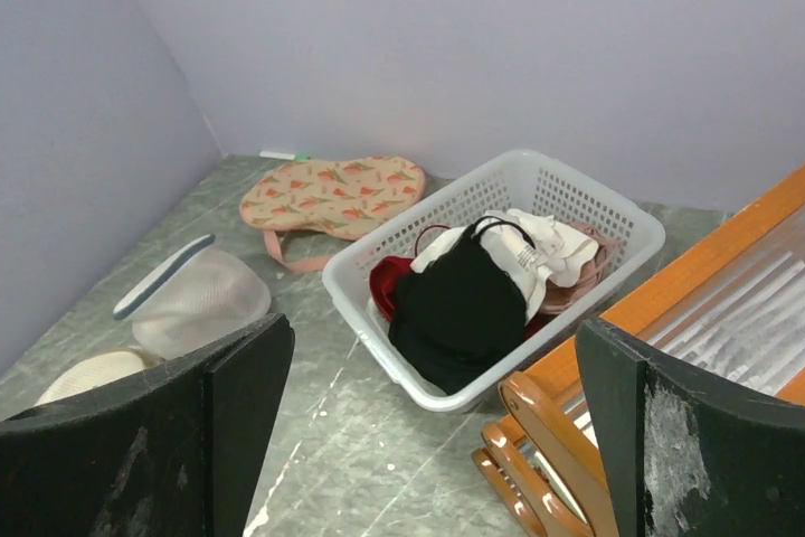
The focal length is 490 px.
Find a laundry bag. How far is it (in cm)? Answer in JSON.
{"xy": [200, 297], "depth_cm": 59.8}
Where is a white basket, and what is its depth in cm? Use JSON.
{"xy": [527, 181], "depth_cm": 70.2}
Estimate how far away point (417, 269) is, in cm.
61.2
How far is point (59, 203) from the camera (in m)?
0.76
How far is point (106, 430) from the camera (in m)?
0.07
